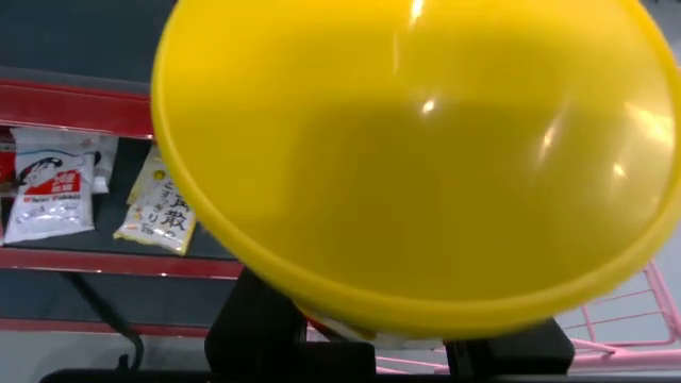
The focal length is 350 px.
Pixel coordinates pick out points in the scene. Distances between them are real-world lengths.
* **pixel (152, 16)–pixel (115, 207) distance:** 45.2 cm
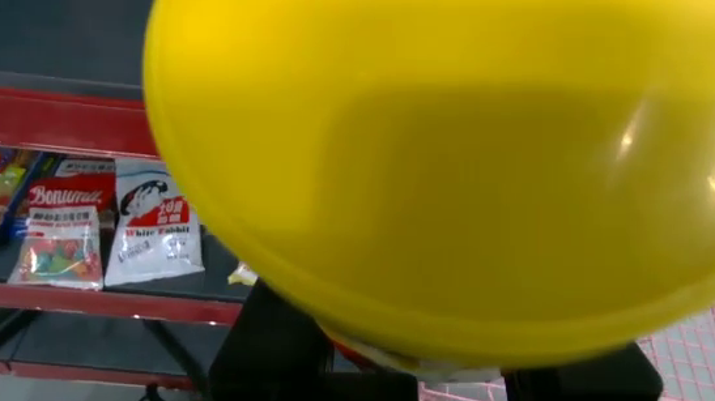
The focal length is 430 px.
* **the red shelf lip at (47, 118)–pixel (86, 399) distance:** 97.8 cm
